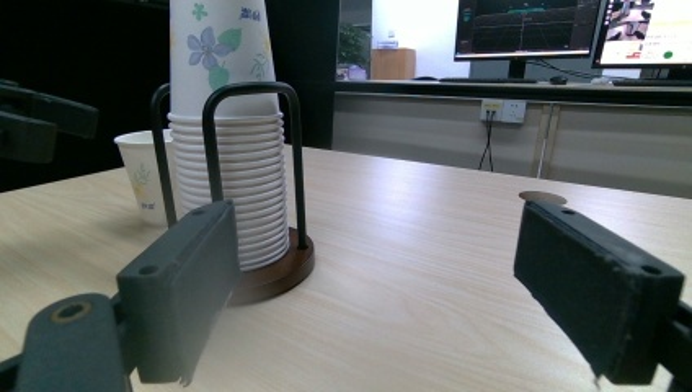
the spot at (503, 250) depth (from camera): 0.9ft
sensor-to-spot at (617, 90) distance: 4.0ft
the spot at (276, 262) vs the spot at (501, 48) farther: The spot at (501, 48)
